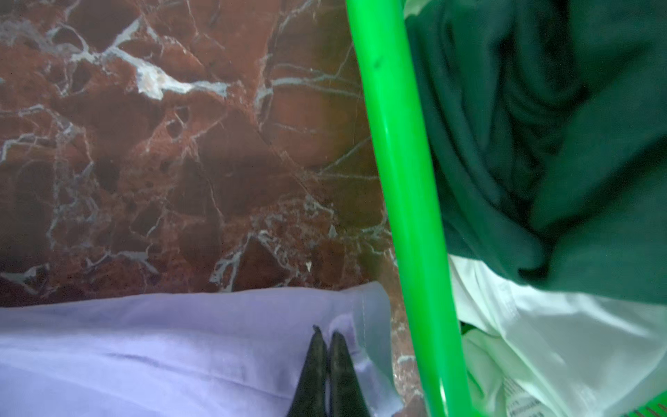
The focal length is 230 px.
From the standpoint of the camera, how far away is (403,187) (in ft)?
0.240

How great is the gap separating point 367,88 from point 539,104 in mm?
67

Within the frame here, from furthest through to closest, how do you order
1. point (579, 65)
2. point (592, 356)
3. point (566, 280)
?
point (592, 356)
point (566, 280)
point (579, 65)

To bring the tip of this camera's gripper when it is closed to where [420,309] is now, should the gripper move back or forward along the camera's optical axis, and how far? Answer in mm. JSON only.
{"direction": "back", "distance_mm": 18}

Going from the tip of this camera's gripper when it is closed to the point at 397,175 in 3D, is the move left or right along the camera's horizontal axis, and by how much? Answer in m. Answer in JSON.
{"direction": "right", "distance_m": 0.023}

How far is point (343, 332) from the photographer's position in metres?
0.135

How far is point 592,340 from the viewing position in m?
0.137

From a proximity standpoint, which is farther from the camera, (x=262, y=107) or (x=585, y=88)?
(x=262, y=107)

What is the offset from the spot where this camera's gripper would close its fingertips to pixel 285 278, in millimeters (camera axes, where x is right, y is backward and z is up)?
(-29, -80, 2)

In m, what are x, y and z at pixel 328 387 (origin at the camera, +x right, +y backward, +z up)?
(0.001, -0.075, -0.054)

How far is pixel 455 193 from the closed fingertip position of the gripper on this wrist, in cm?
8.5

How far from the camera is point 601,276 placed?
86 mm

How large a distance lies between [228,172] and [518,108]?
0.167 meters

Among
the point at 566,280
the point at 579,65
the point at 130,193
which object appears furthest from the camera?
the point at 130,193

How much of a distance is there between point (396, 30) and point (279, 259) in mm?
144

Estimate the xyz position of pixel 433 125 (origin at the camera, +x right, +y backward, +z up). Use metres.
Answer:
(0.049, -0.108, 0.036)

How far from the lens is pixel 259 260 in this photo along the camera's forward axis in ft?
0.568

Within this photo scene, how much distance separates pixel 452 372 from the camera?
0.254ft

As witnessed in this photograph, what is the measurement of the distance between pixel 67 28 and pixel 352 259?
25.2 centimetres

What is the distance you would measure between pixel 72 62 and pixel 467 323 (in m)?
0.324

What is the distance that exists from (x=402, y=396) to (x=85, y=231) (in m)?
0.260

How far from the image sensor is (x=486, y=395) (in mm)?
133

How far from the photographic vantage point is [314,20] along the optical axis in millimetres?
167

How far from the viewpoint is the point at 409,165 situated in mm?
73

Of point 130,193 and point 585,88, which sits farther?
point 130,193

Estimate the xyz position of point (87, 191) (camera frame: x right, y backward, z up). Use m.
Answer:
(-0.171, -0.168, 0.012)

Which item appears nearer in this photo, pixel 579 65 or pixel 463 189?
pixel 579 65
